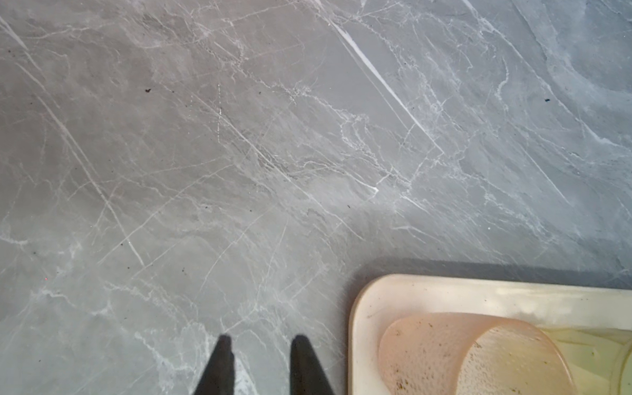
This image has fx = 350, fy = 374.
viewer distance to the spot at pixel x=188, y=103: 23.1 cm
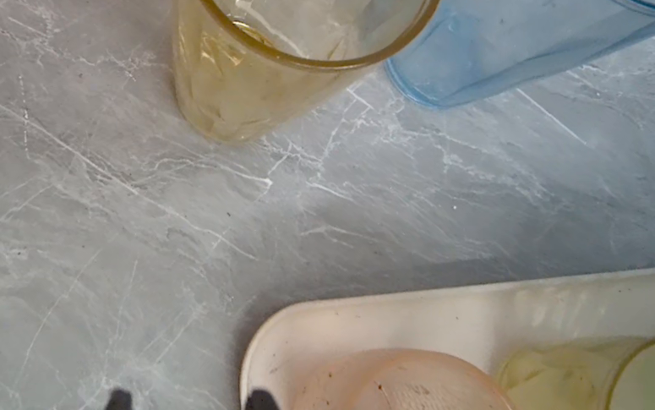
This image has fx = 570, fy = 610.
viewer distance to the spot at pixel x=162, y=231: 27.3 cm
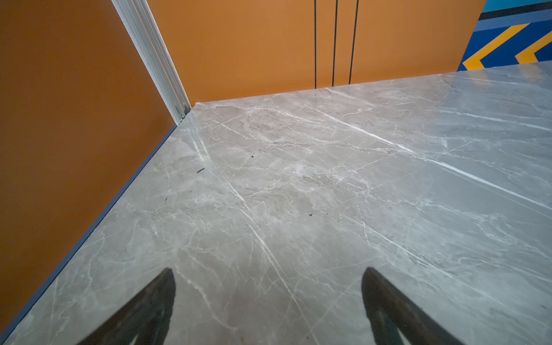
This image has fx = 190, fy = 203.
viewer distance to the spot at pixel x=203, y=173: 28.2 cm
